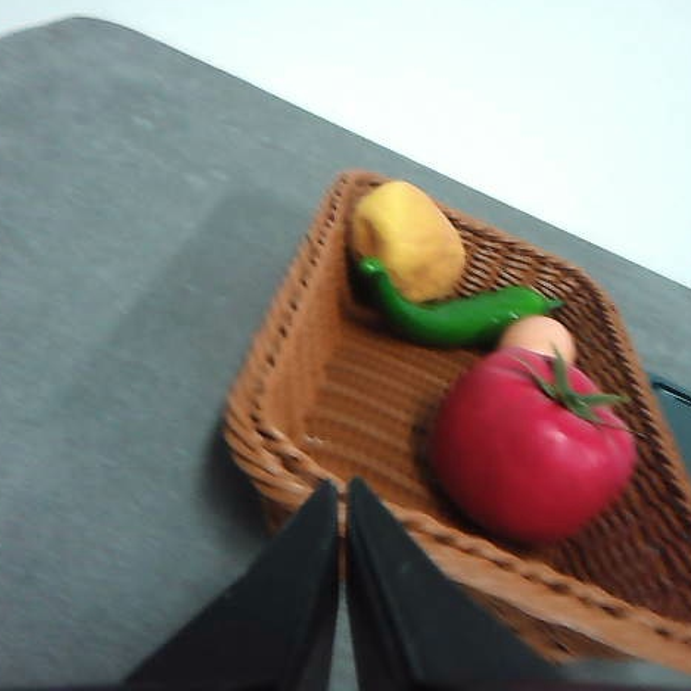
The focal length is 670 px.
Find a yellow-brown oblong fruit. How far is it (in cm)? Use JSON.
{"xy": [408, 240], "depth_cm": 35.7}
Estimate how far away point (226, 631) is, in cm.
7.6
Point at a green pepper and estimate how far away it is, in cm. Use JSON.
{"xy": [457, 314], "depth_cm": 39.3}
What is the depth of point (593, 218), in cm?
74.8
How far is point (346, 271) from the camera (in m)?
0.376
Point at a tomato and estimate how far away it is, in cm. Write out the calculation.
Position in the image: (531, 444)
Opposite edges: (452, 386), (598, 513)
Size in pixels = √((598 - 452)² + (513 - 386)²) = 194 px
Actual size ≈ 7.4 cm
Distance = focal length × actual size / size in pixels = 670 × 7.4 / 194 = 25.6 cm
